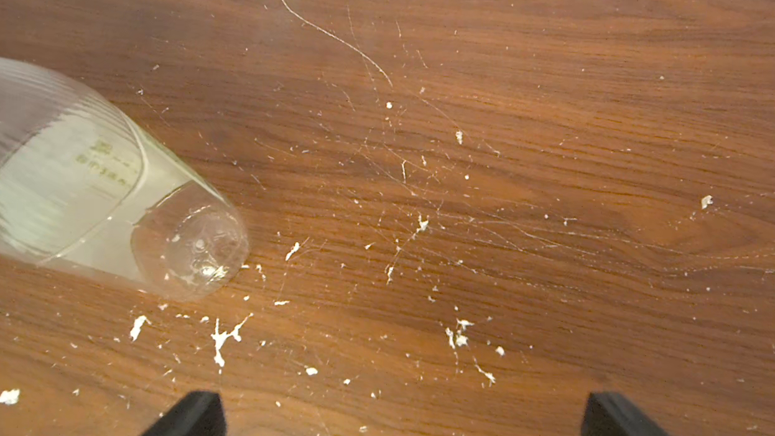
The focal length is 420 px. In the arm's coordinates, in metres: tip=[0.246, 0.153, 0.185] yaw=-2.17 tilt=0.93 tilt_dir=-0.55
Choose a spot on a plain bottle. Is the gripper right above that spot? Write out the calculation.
Plain bottle: pixel (76, 176)
Going straight down, the gripper lands at: (404, 406)
Gap right in the picture ≈ -0.114 m
Gap up in the picture ≈ 0.070 m
Picture right, in the arm's axes = (cos(yaw), sin(yaw)) = (cos(-2.17), sin(-2.17)) = (-0.564, -0.826)
Picture up, in the arm's axes = (-sin(yaw), cos(yaw)) = (0.826, -0.564)
Move = gap right × picture right + gap up × picture up = -0.114 × (-0.564, -0.826) + 0.070 × (0.826, -0.564) = (0.122, 0.055) m
Target = tip + move = (0.246, 0.153) + (0.122, 0.055) = (0.368, 0.208) m
Distance to move = √(0.122² + 0.055²) = 0.134 m
Lined up (within 0.02 m)? 0.134 ≥ 0.02, so no
